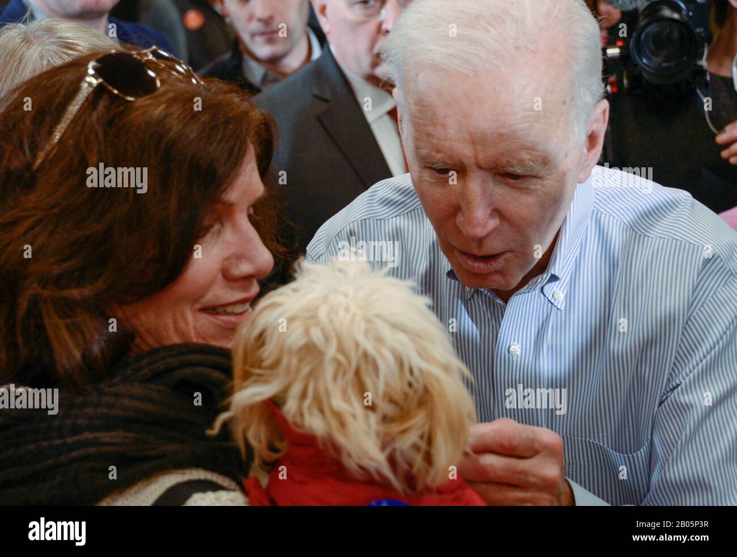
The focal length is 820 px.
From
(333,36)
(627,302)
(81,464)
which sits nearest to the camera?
(81,464)

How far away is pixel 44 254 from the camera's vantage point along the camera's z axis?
153 centimetres

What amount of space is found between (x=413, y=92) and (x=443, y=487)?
752 millimetres

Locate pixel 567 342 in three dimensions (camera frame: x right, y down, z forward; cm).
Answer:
(42, 14, 176)

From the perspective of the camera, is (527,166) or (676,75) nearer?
(527,166)

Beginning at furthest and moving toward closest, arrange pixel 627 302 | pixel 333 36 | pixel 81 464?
pixel 333 36 > pixel 627 302 > pixel 81 464

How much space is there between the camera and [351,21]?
2.10 meters

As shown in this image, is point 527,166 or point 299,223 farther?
point 299,223

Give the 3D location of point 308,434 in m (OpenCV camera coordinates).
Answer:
(-0.09, 0.24, 1.25)

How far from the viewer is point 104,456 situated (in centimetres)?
141

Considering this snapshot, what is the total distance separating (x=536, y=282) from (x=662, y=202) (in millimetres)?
362

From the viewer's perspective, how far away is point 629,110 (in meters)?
2.01

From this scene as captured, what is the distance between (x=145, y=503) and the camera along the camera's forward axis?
4.61 feet

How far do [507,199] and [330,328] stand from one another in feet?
1.78

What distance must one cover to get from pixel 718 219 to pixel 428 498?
3.32ft

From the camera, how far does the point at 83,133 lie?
59.7 inches

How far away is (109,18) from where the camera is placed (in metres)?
2.30

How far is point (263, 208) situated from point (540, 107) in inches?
25.7

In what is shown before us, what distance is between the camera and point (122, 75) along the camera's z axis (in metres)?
1.53

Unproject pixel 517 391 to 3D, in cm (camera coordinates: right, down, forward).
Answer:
(32, 24, 175)

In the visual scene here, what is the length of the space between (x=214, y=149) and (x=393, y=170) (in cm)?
63

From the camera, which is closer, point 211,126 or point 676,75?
point 211,126
